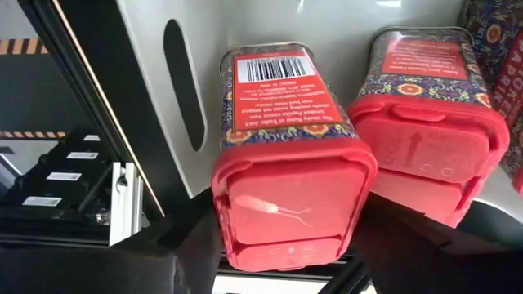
Question: Work out how long the red-capped tin located at (x=292, y=176) is. [inches]
Answer: around 3.7 in

Question: Can you estimate how wide the red-capped tin located at (x=292, y=176) actually is in inches?
Answer: 1.7 in wide.

Question: How far is the red-capped tin located at (x=292, y=176) from me, looking through this camera in inches?
Answer: 2.9 in or so.

